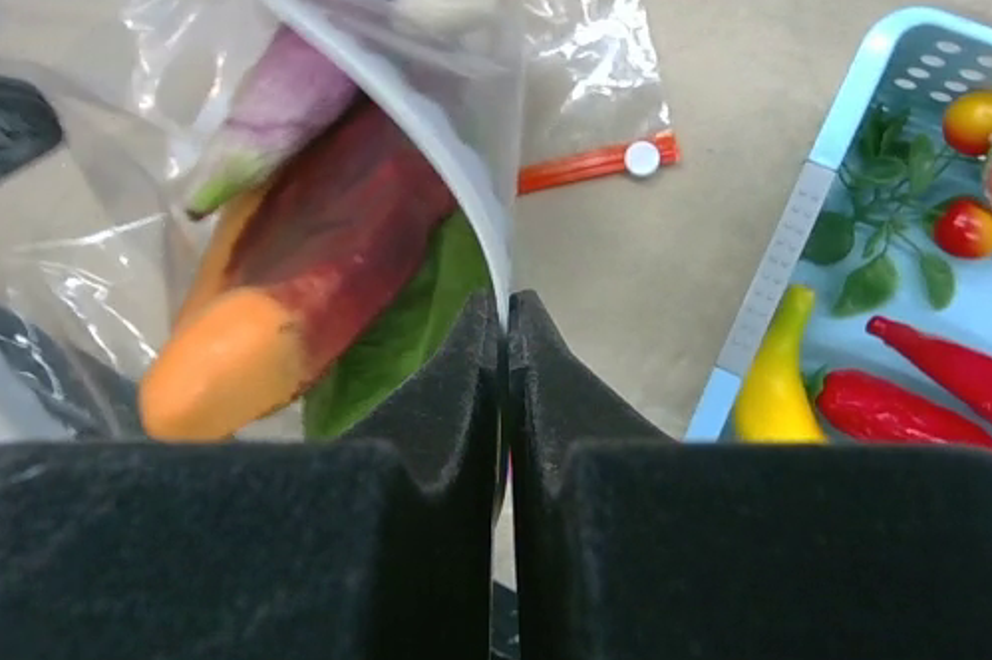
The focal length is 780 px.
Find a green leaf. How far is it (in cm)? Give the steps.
Location: (829, 241)
Edges: (820, 263), (842, 214)
Apparent size = √((842 − 820)² + (263 − 214)²) = 54 px
True size ≈ 2.3 cm
Depth = focal length × true size ÷ apparent size = 780 × 2.3 ÷ 54 = 33.2 cm
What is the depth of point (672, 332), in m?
0.36
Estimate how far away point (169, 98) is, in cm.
40.0
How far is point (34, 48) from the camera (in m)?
0.42
